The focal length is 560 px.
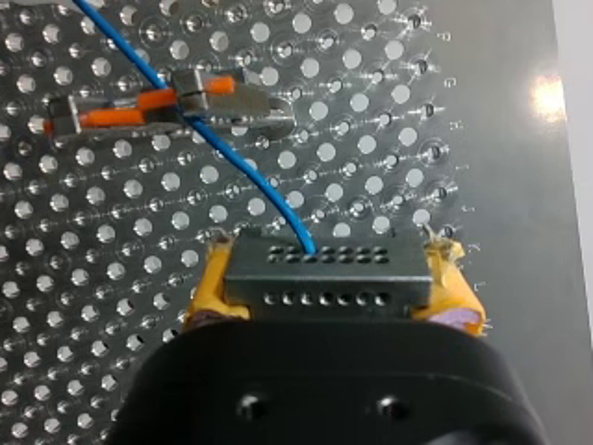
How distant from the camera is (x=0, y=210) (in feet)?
1.011

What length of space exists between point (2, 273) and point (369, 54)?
229mm

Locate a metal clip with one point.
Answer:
(167, 104)

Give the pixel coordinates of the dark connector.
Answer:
(325, 277)

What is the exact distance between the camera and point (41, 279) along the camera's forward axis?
31.3cm

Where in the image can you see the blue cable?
[241, 162]

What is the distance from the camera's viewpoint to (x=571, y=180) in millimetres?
290

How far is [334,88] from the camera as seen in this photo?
294 mm

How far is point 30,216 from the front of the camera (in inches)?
12.09

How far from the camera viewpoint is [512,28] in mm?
277

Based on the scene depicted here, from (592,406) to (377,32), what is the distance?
0.787 feet

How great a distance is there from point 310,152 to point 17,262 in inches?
6.66

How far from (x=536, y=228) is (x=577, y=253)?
0.088 ft

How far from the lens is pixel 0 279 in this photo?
31.5 centimetres

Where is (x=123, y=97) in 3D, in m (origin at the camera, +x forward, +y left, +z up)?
(0.292, 0.087, 0.063)

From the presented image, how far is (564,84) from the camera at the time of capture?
0.946 feet

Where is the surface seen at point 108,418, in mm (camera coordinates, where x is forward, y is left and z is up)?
(323, 107, -111)
